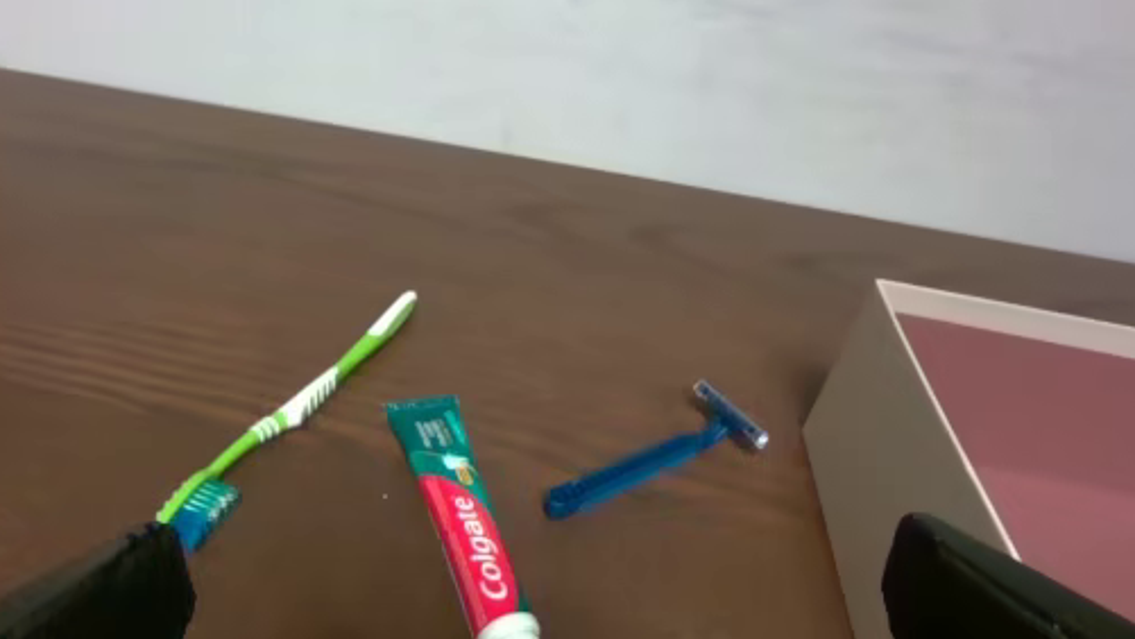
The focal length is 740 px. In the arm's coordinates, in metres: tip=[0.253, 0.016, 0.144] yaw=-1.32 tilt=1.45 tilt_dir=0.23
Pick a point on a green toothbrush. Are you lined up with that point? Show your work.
Green toothbrush: at (200, 506)
Going straight down, the gripper lands: below the image
Error right in the image ≈ -0.096 m
Error up in the image ≈ 0.125 m
Image right, in the arm's axes = (cos(yaw), sin(yaw)) = (cos(-1.32), sin(-1.32)) = (0.248, -0.969)
Image up, in the arm's axes = (-sin(yaw), cos(yaw)) = (0.969, 0.248)
Move = error right · image right + error up · image up = -0.096 · (0.248, -0.969) + 0.125 · (0.969, 0.248) = (0.097, 0.124) m
Goal = tip + move = (0.253, 0.016) + (0.097, 0.124) = (0.350, 0.140) m
Distance to move = √(0.097² + 0.124²) = 0.157 m
Lined up (within 0.02 m)? 0.157 ≥ 0.02, so no
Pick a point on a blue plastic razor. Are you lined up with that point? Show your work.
Blue plastic razor: at (608, 483)
Going straight down, the gripper lands: below the image
Error right in the image ≈ 0.063 m
Error up in the image ≈ 0.159 m
Image right, in the arm's axes = (cos(yaw), sin(yaw)) = (cos(-1.32), sin(-1.32)) = (0.248, -0.969)
Image up, in the arm's axes = (-sin(yaw), cos(yaw)) = (0.969, 0.248)
Move = error right · image right + error up · image up = 0.063 · (0.248, -0.969) + 0.159 · (0.969, 0.248) = (0.170, -0.022) m
Goal = tip + move = (0.253, 0.016) + (0.170, -0.022) = (0.423, -0.006) m
Distance to move = √(0.170² + (-0.022)²) = 0.171 m
Lined up (within 0.02 m)? 0.171 ≥ 0.02, so no
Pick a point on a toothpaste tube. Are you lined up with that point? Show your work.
Toothpaste tube: at (427, 422)
Going straight down, the gripper lands: below the image
Error right in the image ≈ -0.018 m
Error up in the image ≈ 0.180 m
Image right, in the arm's axes = (cos(yaw), sin(yaw)) = (cos(-1.32), sin(-1.32)) = (0.248, -0.969)
Image up, in the arm's axes = (-sin(yaw), cos(yaw)) = (0.969, 0.248)
Move = error right · image right + error up · image up = -0.018 · (0.248, -0.969) + 0.180 · (0.969, 0.248) = (0.170, 0.062) m
Goal = tip + move = (0.253, 0.016) + (0.170, 0.062) = (0.423, 0.078) m
Distance to move = √(0.170² + 0.062²) = 0.181 m
Lined up (within 0.02 m)? 0.181 ≥ 0.02, so no
